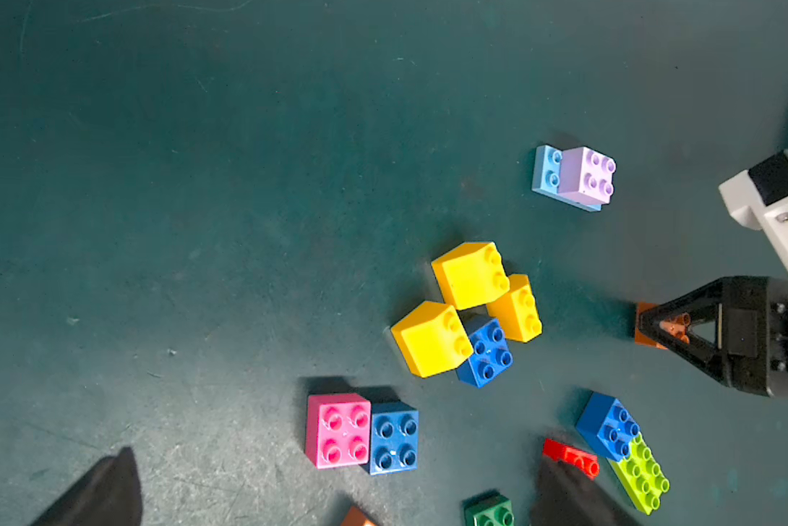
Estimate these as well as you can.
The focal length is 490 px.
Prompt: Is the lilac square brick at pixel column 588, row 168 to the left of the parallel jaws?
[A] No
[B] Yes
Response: [A]

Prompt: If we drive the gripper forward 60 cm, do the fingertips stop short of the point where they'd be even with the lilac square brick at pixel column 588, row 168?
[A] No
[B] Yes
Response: [A]

